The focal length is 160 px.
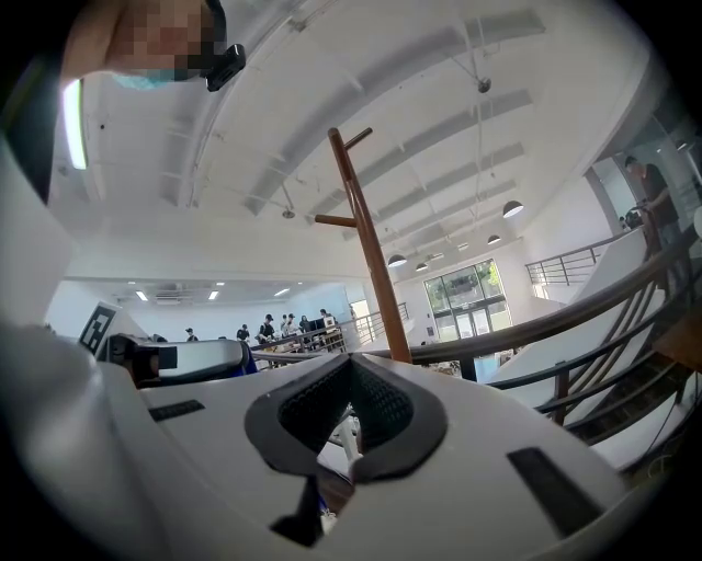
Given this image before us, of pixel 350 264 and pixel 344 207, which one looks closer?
pixel 344 207

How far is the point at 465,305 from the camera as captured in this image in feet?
18.710

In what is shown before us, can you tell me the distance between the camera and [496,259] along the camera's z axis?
4943 millimetres

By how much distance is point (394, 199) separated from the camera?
4025 mm

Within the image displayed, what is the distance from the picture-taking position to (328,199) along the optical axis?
351.6 centimetres

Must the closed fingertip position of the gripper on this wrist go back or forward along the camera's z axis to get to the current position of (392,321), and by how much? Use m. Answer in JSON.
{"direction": "forward", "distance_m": 0.152}

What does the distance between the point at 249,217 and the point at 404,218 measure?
4111mm

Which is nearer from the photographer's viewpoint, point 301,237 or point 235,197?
point 235,197

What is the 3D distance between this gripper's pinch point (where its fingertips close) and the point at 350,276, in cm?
511.5

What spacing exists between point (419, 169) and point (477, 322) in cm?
588.1

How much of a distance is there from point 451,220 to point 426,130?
11.104 feet

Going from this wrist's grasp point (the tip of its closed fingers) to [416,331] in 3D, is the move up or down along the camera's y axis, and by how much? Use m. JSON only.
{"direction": "down", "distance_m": 2.229}

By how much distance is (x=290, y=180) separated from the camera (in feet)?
8.650

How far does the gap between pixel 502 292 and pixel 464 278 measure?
4.996ft

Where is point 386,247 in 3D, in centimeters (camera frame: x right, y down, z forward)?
(124.1, -102.0, 568.1)

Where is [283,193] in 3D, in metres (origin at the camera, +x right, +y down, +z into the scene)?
(-1.301, -1.594, 2.867)

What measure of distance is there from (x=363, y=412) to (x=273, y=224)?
4176 millimetres

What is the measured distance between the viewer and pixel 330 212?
3923 millimetres

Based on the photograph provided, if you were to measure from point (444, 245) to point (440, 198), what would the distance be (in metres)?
2.434

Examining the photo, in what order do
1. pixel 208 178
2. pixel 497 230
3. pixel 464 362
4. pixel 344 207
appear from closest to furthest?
pixel 464 362 → pixel 208 178 → pixel 344 207 → pixel 497 230

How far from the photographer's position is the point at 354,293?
18.222 feet

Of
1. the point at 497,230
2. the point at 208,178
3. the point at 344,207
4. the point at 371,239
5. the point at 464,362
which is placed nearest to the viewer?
the point at 371,239

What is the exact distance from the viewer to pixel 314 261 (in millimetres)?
4343

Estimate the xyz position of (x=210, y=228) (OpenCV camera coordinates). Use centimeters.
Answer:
(-266.7, -90.2, 251.3)

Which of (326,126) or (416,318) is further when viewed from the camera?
(416,318)

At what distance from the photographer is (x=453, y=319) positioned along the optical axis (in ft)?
19.516

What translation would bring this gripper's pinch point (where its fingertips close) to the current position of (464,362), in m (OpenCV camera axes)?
(0.468, 0.298, 0.446)
